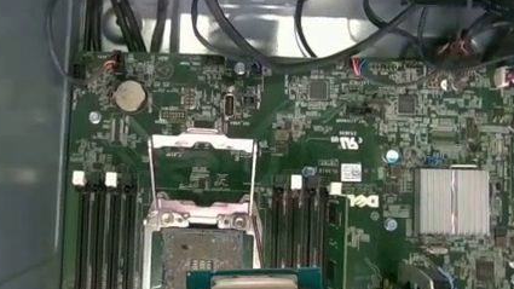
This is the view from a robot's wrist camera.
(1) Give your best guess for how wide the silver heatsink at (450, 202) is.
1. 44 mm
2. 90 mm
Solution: 1.
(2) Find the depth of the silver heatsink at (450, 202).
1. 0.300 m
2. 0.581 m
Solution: 1.
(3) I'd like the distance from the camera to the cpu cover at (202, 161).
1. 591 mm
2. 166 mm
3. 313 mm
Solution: 3.
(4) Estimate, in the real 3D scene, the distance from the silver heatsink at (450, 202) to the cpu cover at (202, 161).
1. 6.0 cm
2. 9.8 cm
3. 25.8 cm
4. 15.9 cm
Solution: 4.
